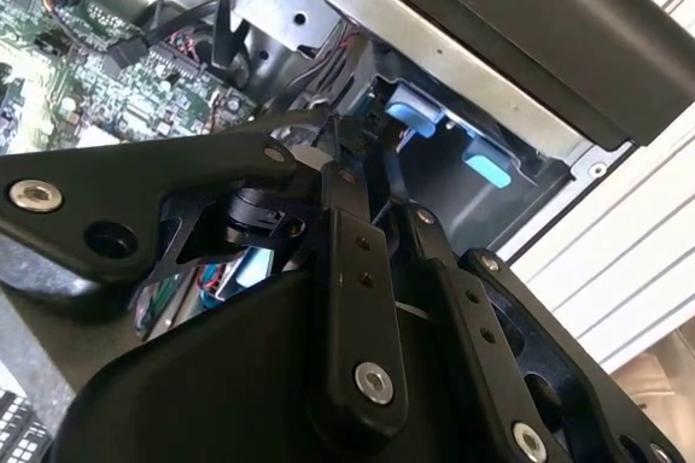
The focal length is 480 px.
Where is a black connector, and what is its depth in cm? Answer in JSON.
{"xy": [128, 52], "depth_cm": 25.8}
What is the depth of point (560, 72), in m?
0.129
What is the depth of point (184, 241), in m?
0.093
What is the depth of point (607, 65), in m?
0.128
